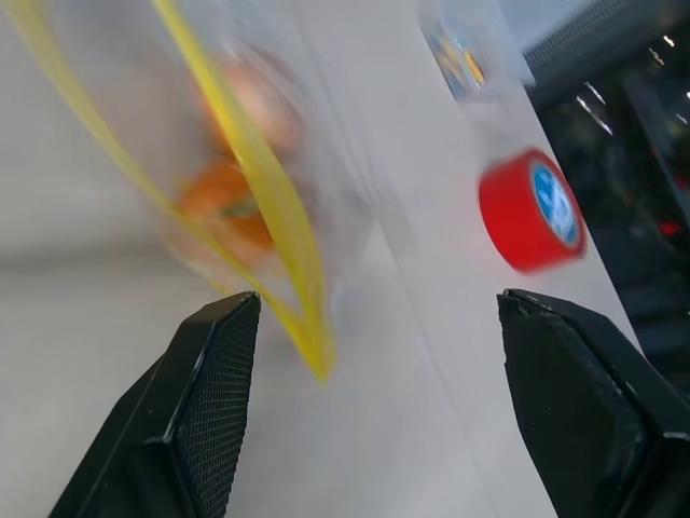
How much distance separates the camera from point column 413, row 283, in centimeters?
Approximately 28.3 cm.

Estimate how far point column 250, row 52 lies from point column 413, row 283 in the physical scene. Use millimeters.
Approximately 176 mm.

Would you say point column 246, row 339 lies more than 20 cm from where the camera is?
No.

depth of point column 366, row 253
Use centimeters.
Approximately 26.2 cm.

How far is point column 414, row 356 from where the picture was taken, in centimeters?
Approximately 25.8 cm.

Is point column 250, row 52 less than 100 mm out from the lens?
No.

